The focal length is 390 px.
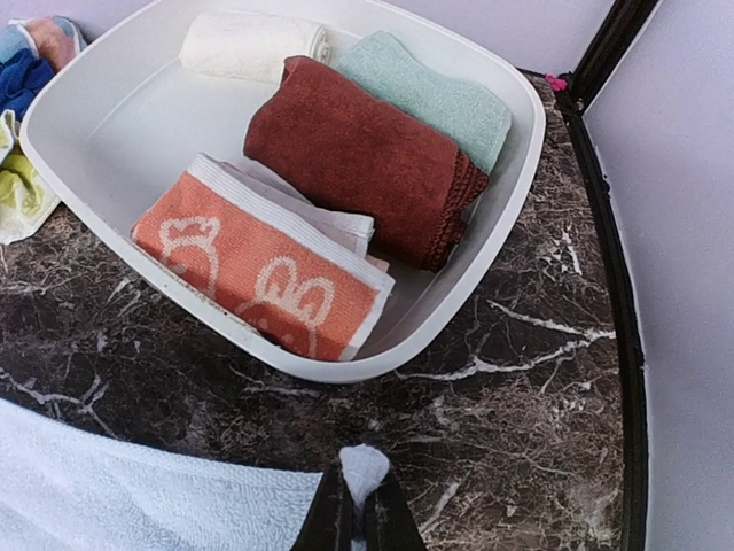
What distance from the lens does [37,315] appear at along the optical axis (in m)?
0.24

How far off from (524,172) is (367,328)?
133 millimetres

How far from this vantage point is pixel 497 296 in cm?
27.1

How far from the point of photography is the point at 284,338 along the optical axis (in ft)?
0.63

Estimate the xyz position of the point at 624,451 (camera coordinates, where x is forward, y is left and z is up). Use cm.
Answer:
(23.2, -20.5, -13.4)

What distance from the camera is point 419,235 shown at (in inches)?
9.05

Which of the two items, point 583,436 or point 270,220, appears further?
point 583,436

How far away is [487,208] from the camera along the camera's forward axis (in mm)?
248

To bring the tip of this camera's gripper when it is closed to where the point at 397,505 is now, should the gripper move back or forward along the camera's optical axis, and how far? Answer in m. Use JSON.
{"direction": "back", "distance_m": 0.024}

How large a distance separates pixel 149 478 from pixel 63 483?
0.07m

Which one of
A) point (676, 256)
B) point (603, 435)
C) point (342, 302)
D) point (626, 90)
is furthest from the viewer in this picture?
point (626, 90)

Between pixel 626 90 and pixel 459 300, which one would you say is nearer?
pixel 459 300

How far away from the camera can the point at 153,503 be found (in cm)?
18.7

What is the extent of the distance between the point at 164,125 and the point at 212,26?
101 millimetres

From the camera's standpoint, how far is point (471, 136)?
0.819ft

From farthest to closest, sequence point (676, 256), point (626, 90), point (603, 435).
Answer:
point (626, 90)
point (676, 256)
point (603, 435)

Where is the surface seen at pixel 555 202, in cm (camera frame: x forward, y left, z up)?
(30.8, -17.3, 6.4)

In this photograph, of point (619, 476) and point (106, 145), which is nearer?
point (619, 476)

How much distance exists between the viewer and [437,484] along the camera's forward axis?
220 mm

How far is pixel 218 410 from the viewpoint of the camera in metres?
0.23

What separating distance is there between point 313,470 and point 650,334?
1.075ft

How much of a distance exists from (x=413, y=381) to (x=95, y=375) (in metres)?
0.22

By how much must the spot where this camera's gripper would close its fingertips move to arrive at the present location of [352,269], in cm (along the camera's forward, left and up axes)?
(9.8, 0.2, 5.5)

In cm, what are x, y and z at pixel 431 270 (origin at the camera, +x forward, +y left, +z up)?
(24.8, -4.8, 0.4)

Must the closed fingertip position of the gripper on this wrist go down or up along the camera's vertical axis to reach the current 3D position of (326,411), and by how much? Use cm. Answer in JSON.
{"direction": "down", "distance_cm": 3.2}

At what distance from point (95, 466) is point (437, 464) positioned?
219 millimetres

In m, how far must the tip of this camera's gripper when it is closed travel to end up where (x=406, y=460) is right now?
0.15
